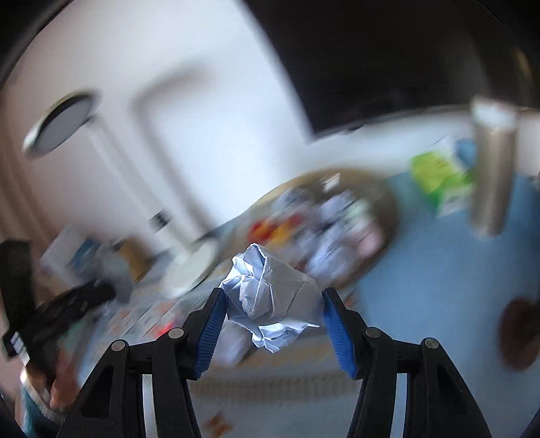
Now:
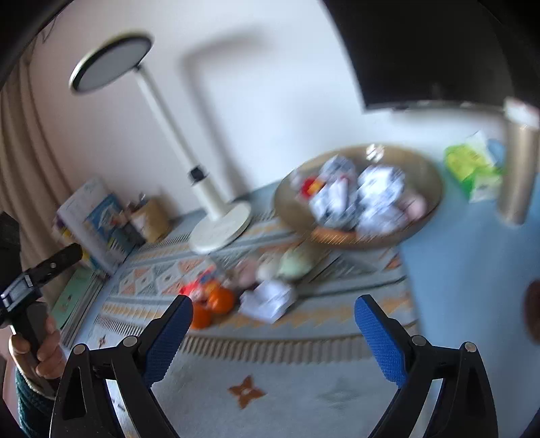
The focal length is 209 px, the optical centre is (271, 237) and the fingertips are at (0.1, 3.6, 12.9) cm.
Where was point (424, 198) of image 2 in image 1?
[380, 226]
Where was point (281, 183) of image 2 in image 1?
[240, 220]
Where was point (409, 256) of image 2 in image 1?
[367, 291]
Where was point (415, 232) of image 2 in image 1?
[374, 265]
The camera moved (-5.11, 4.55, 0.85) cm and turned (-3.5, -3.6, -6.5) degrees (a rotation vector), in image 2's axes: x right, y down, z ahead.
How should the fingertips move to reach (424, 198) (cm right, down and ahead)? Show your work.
Same point in image 1: (380, 226)
Lens distortion: too large to triangulate
Estimated depth ~ 23.0 cm
Right of the camera ~ 21.2 cm
Down from the camera ~ -5.5 cm
Offset = (right, down, depth) - fingertips = (21.2, -5.5, 23.0) - (0.1, 3.6, 12.9) = (21.1, -9.1, 10.1) cm
Between the fingers? no
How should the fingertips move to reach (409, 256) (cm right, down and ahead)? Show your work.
Same point in image 1: (367, 291)
Lens distortion: too large to triangulate
Estimated depth ~ 23.2 cm
Right of the camera ~ 18.2 cm
Down from the camera ~ 2.4 cm
Offset = (right, down, depth) - fingertips = (18.2, 2.4, 23.2) - (0.1, 3.6, 12.9) = (18.1, -1.2, 10.3) cm
Between the fingers? no
